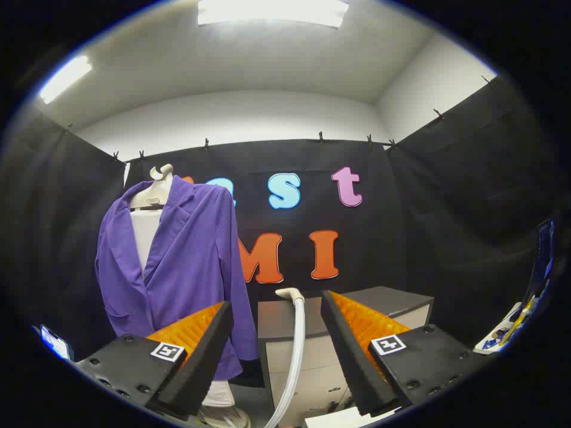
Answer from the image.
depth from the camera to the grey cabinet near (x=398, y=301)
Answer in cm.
Depth: 48.7 centimeters.

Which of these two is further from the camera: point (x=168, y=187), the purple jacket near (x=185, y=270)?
Point (x=168, y=187).

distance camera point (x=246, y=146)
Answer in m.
It's about 1.222 meters away.

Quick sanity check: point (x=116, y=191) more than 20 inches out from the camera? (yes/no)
Yes.

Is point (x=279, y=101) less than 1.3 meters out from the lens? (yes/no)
No.

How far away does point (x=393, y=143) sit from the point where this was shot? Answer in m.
It's 1.298 meters away.

